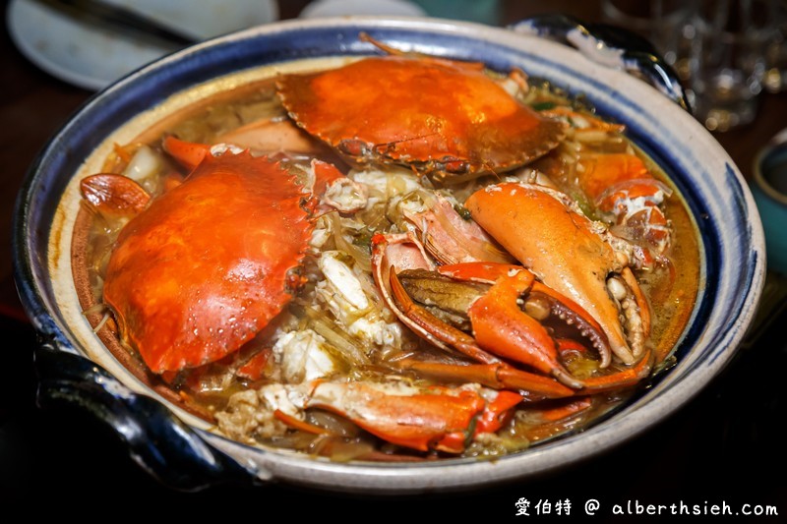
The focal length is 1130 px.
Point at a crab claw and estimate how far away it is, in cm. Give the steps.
Location: (487, 318)
Edge pixels: (373, 262), (607, 349)
Span in pixels = sqrt((607 - 373)^2 + (349 - 262)^2) = 250 px
Real span: about 10.4 cm
Depth = focal length * real span / span in pixels = 1130 * 10.4 / 250 = 47.0 cm
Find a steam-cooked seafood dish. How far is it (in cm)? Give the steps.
Location: (388, 261)
Edge pixels: (73, 251), (697, 270)
Span in pixels = sqrt((697 - 73)^2 + (270 - 251)^2) = 624 px
Real span: about 27.7 cm
Depth = focal length * real span / span in pixels = 1130 * 27.7 / 624 = 50.2 cm
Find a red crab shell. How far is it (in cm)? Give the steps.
Location: (419, 116)
Edge pixels: (279, 92), (561, 138)
Span in pixels = sqrt((561 - 279)^2 + (138 - 92)^2) = 286 px
Real span: about 14.2 cm
Depth = focal length * real span / span in pixels = 1130 * 14.2 / 286 = 56.1 cm
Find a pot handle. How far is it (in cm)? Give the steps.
Location: (134, 422)
Edge pixels: (33, 355), (248, 481)
Span in pixels = sqrt((248 - 33)^2 + (481 - 355)^2) = 249 px
Real span: about 9.4 cm
Depth = focal length * real span / span in pixels = 1130 * 9.4 / 249 = 42.7 cm
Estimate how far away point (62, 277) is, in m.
0.507
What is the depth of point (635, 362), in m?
0.473
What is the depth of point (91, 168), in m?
0.565
